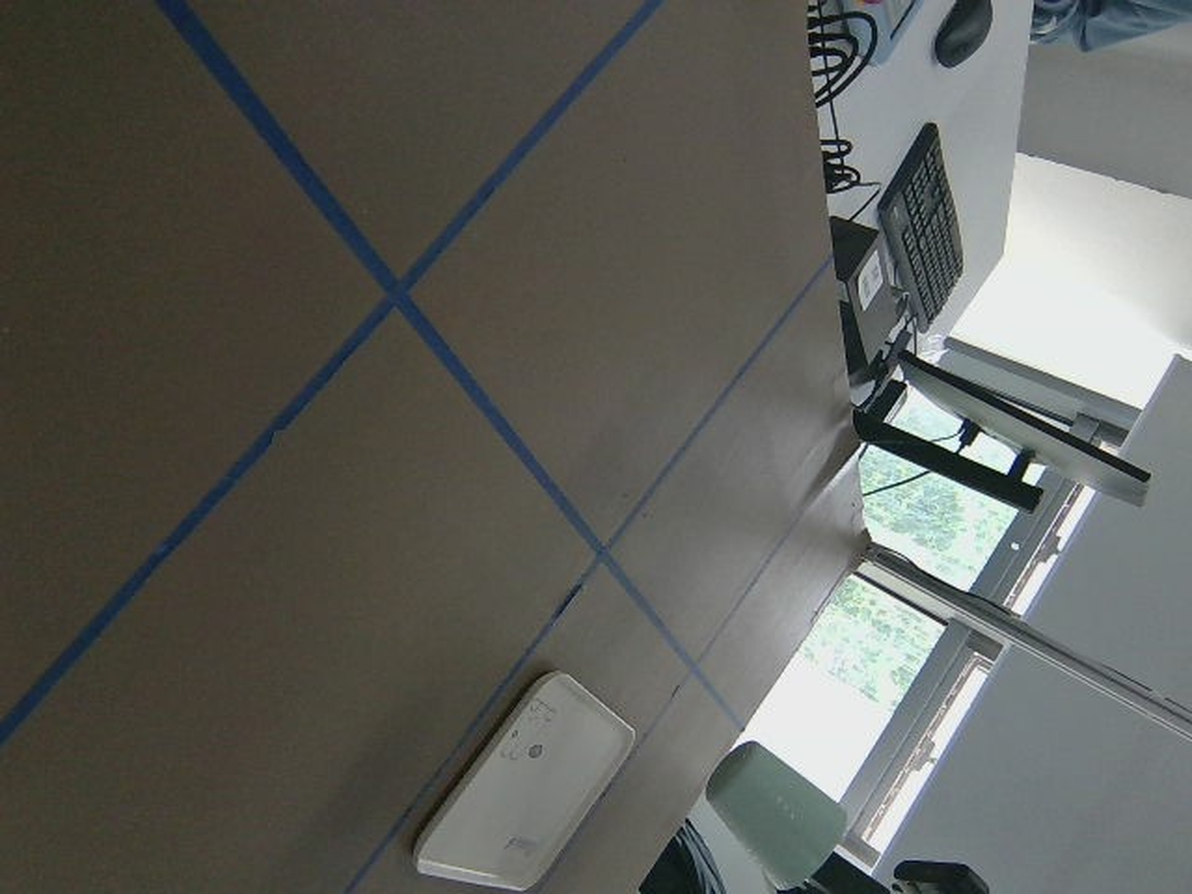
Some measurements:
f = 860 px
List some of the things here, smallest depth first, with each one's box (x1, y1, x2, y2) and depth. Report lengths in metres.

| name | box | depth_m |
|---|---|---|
| black cable | [808, 2, 881, 220] | 0.815 |
| white plastic tray | [415, 672, 635, 890] | 0.916 |
| computer monitor | [900, 352, 1151, 505] | 1.067 |
| black keyboard | [877, 123, 963, 332] | 1.255 |

